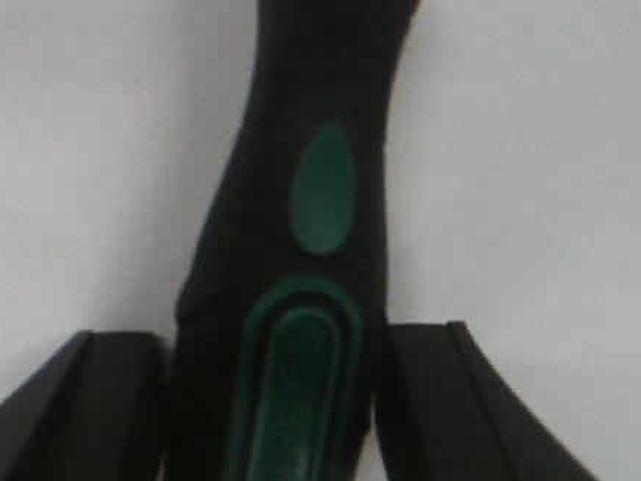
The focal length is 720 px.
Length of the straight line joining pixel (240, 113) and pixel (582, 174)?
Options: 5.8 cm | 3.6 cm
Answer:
5.8 cm
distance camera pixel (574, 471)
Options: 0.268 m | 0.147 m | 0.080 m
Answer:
0.080 m
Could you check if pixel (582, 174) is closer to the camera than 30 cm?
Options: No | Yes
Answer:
Yes
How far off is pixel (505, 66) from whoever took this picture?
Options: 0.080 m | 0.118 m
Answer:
0.118 m
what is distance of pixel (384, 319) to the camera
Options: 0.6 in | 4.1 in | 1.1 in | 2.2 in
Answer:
4.1 in
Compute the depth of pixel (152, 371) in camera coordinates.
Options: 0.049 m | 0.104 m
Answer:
0.104 m
